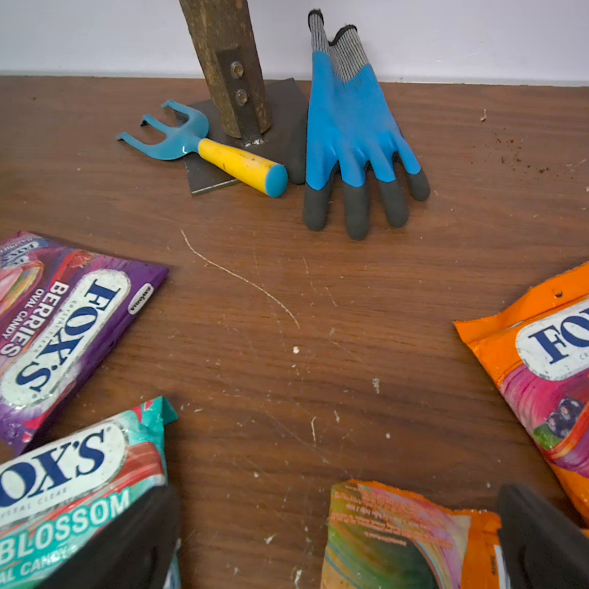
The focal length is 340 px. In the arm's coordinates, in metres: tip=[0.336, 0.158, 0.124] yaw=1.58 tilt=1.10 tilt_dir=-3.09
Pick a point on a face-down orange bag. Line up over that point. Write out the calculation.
Face-down orange bag: at (392, 549)
Spot straight below the gripper: (338, 539)
Error right in the image: about 0.025 m
Error up in the image: about -0.004 m
Image right, in the arm's axes = (cos(yaw), sin(yaw)) = (cos(1.58), sin(1.58)) = (-0.009, 1.000)
Image up, in the arm's axes = (-sin(yaw), cos(yaw)) = (-1.000, -0.009)
Move = error right * image right + error up * image up = 0.025 * (-0.009, 1.000) + (-0.004) * (-1.000, -0.009) = (0.004, 0.025) m
Target = tip + move = (0.336, 0.158) + (0.004, 0.025) = (0.340, 0.183) m
Length of the move = sqrt(0.004^2 + 0.025^2) = 0.025 m
Lined up before the move (within 0.02 m)? 0.025 >= 0.02, so no
